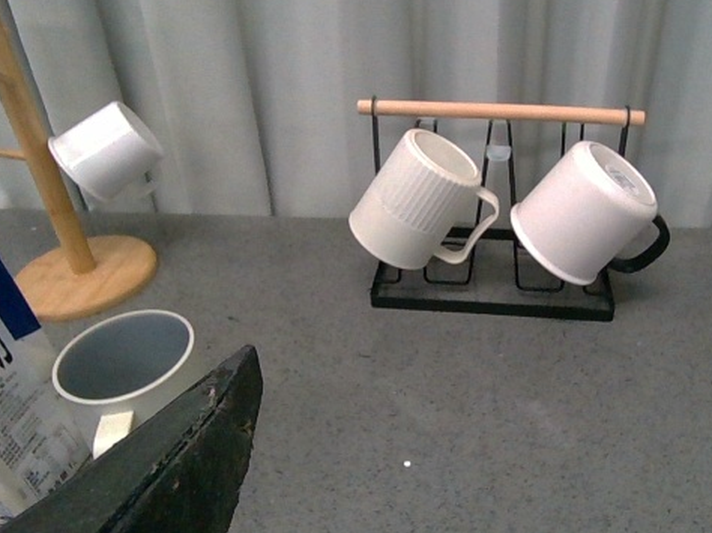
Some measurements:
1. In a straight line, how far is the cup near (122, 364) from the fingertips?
Approximately 0.387 meters.
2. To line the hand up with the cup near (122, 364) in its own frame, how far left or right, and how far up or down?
Left: 0.229 meters, down: 0.213 meters.
